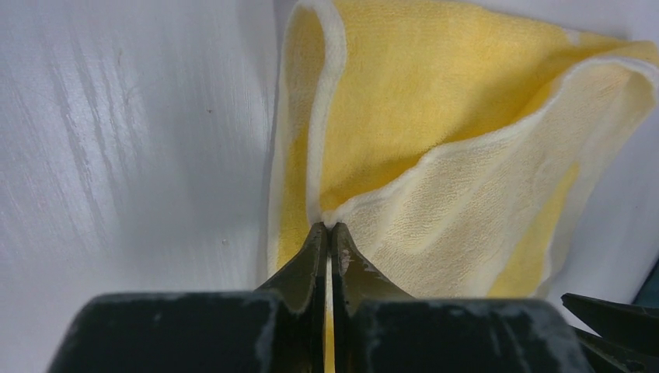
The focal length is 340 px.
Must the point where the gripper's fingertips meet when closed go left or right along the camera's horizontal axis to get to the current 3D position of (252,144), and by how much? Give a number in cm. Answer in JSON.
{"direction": "left", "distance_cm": 3.1}

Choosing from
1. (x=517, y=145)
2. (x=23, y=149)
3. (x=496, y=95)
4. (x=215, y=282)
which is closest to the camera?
(x=23, y=149)

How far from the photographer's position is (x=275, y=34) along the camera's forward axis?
0.405 ft

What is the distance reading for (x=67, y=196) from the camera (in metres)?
0.116

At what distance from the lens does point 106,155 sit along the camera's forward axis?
116 millimetres

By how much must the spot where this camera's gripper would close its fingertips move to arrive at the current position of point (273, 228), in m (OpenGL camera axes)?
(-0.026, 0.000, -0.003)

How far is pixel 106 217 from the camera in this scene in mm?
123

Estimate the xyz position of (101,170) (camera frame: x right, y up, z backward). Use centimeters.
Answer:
(-8.2, 0.6, -11.7)

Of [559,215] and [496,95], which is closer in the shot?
[496,95]

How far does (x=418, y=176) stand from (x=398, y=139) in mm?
26

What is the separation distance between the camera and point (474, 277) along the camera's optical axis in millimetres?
223

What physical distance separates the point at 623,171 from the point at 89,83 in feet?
1.143

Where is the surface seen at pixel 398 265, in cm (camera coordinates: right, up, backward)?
(3.6, -4.4, -18.9)

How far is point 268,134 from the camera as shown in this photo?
137 millimetres

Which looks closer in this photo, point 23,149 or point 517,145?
point 23,149

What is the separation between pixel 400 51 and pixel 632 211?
0.978 ft

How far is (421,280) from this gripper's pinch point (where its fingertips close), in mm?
85

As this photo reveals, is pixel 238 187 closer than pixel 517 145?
Yes

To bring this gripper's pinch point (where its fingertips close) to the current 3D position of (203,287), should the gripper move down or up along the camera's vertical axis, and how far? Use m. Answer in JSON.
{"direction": "down", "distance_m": 0.027}

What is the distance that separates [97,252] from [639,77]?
323 mm

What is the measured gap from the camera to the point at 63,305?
0.129 metres

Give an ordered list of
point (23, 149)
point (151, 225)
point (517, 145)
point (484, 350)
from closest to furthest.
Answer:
1. point (484, 350)
2. point (23, 149)
3. point (151, 225)
4. point (517, 145)

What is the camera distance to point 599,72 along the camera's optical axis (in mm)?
203

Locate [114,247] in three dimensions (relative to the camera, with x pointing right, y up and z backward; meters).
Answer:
(-0.085, -0.023, -0.129)

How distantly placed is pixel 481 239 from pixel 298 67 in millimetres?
157

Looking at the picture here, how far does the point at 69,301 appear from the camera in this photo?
0.424 feet

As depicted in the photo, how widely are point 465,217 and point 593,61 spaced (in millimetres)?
114
